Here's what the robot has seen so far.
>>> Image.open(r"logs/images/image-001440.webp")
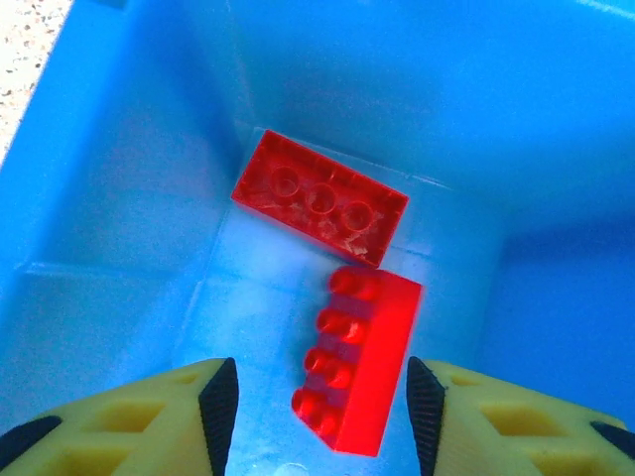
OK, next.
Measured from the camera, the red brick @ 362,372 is 0.137 m away.
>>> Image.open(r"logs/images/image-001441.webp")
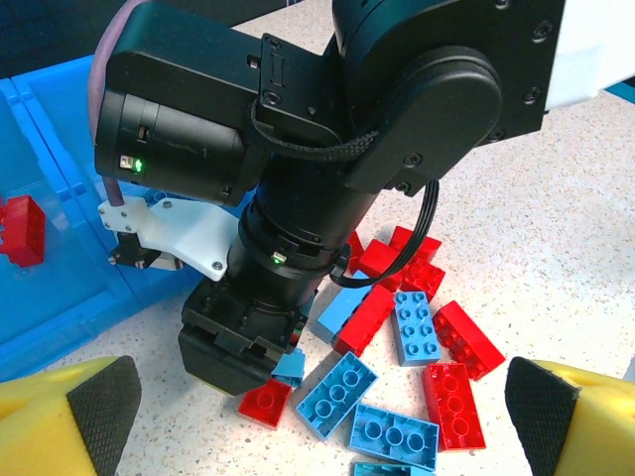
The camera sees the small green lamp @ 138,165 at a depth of 0.147 m.
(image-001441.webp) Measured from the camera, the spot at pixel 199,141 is 0.147 m away.
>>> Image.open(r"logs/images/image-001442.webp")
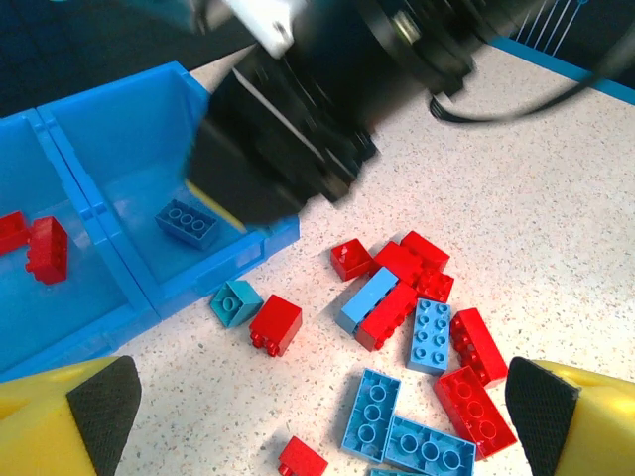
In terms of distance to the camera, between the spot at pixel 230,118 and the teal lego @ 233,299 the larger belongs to the teal lego @ 233,299.
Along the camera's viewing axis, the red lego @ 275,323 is 0.336 m out.
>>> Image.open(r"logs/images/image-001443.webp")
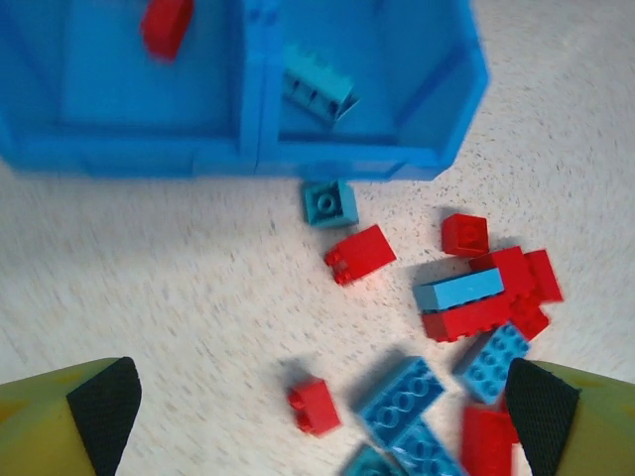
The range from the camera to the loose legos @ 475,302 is 0.303 m.
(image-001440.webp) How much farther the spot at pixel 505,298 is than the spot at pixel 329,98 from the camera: 0.029 m.
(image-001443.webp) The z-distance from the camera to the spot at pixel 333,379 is 0.288 m.
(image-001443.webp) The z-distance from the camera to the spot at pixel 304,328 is 0.293 m.
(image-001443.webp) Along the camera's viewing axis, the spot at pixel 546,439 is 0.078 m out.
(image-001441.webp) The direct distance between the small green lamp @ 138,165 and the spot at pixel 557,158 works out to 0.536 m.
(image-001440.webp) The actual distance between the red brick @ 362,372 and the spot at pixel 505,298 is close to 0.072 m.
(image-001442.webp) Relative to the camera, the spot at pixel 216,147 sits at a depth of 0.157 m.
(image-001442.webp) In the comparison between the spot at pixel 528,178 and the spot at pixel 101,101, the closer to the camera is the spot at pixel 101,101.
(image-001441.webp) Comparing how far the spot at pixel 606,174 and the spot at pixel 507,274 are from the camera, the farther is the spot at pixel 606,174.
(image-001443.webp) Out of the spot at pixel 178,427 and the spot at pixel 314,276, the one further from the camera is the spot at pixel 314,276.
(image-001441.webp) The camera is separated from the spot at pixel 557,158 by 0.509 m.
